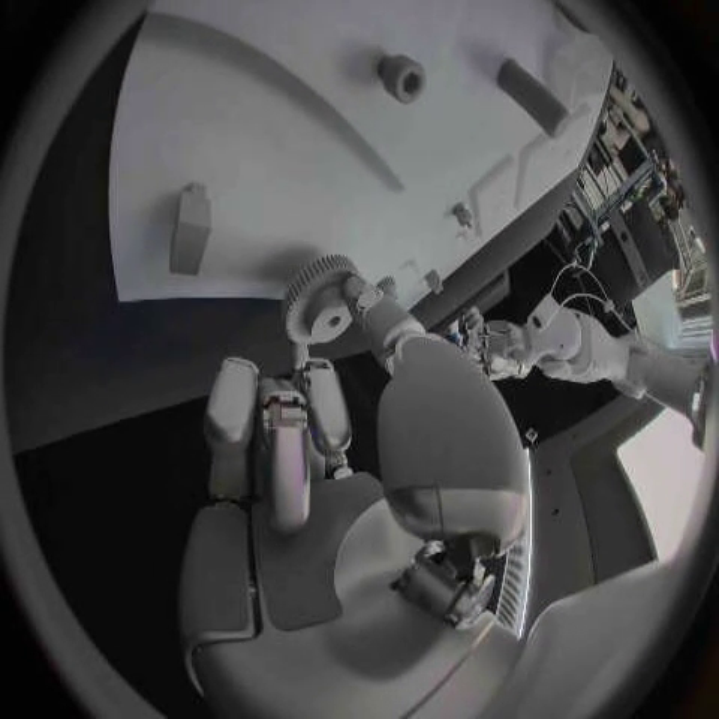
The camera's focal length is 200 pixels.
Input: i need the depth for the surface at (x=283, y=199)
(in centimeters) Tell me briefly.
Output: The surface at (x=283, y=199) sits about 8.8 cm away.
Input: How far back from the lens is the surface at (x=181, y=309)? (in centimeters) Tell me briefly.
Output: 11.0 cm, roughly.
Input: How far off is the surface at (x=181, y=309) from the surface at (x=303, y=137)? (in centimeters) Tell me briefly.
Output: That's roughly 11.9 cm.
Input: Is the separation between the surface at (x=388, y=193) and the camera under 20 cm?
Output: yes
Input: Compare the depth of the surface at (x=277, y=361) and the surface at (x=361, y=204); which is closer to the camera? Tell me briefly.
Output: The surface at (x=361, y=204) is nearer.
Input: If you stretched a string from the surface at (x=283, y=199) straight to the surface at (x=277, y=361), how long would it be? (in centimeters) Tell me briefly.
Output: 21.0 cm or so.
